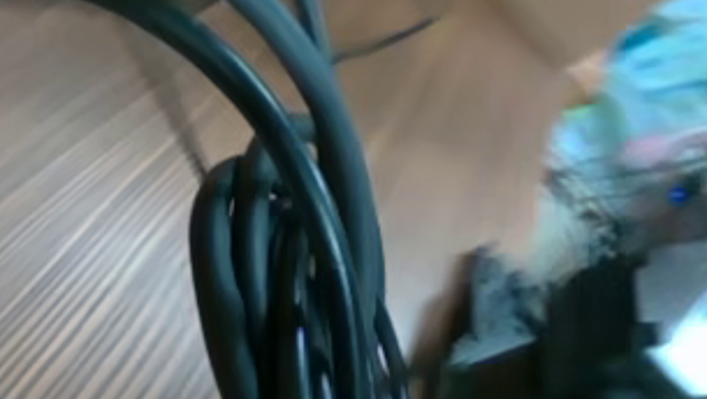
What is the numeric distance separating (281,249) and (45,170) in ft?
1.041

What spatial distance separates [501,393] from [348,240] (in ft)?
1.189

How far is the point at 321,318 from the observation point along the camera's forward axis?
0.090 m

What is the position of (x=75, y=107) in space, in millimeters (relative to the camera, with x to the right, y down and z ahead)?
(-149, -48, 403)

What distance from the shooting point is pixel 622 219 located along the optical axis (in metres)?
2.607

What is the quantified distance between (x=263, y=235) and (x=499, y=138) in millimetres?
628

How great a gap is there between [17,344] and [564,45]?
70.2 centimetres

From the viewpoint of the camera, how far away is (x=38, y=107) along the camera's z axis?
387 mm

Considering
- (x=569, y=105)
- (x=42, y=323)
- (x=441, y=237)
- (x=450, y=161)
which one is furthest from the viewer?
(x=569, y=105)

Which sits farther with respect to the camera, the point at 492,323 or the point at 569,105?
the point at 569,105

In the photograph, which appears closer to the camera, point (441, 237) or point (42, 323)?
point (42, 323)

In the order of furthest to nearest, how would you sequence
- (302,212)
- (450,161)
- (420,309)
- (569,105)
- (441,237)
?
(569,105)
(450,161)
(441,237)
(420,309)
(302,212)

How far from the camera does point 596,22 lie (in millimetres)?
838

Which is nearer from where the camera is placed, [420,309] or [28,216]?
[28,216]

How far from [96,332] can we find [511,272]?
1.105 ft

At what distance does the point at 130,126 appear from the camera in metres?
0.422

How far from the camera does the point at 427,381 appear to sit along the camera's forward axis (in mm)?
492

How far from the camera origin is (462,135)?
657mm

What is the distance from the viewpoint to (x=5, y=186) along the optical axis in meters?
0.355

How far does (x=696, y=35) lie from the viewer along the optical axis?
2.230 m

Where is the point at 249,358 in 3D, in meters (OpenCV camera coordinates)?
(-0.013, 0.019, 0.088)

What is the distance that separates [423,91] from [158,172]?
293 mm

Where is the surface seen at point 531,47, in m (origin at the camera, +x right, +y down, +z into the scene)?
(0.193, -0.163, 0.840)
